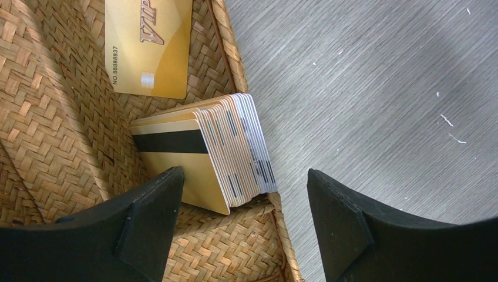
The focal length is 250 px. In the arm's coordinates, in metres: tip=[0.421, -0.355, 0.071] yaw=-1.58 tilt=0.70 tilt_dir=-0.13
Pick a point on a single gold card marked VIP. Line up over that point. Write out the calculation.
Single gold card marked VIP: at (150, 46)
Going straight down, the gripper lands at: (243, 172)
Gap right in the image ≈ -0.059 m
Gap up in the image ≈ 0.076 m
Image right, in the arm's axes = (cos(yaw), sin(yaw)) = (cos(-1.58), sin(-1.58)) = (-0.009, -1.000)
Image up, in the arm's axes = (-sin(yaw), cos(yaw)) = (1.000, -0.009)
Move = gap right × image right + gap up × image up = -0.059 × (-0.009, -1.000) + 0.076 × (1.000, -0.009) = (0.077, 0.058) m
Target = tip + move = (0.421, -0.355) + (0.077, 0.058) = (0.498, -0.297) m
Length of the move = √(0.077² + 0.058²) = 0.096 m
Lined up before moving (within 0.02 m)? 0.096 ≥ 0.02, so no
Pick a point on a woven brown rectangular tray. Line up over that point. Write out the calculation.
Woven brown rectangular tray: at (59, 135)
Going straight down, the gripper lands at: (243, 172)
Gap right in the image ≈ -0.126 m
Gap up in the image ≈ 0.017 m
Image right, in the arm's axes = (cos(yaw), sin(yaw)) = (cos(-1.58), sin(-1.58)) = (-0.009, -1.000)
Image up, in the arm's axes = (-sin(yaw), cos(yaw)) = (1.000, -0.009)
Move = gap right × image right + gap up × image up = -0.126 × (-0.009, -1.000) + 0.017 × (1.000, -0.009) = (0.018, 0.126) m
Target = tip + move = (0.421, -0.355) + (0.018, 0.126) = (0.439, -0.229) m
Length of the move = √(0.018² + 0.126²) = 0.127 m
Lined up before moving (within 0.02 m)? 0.127 ≥ 0.02, so no
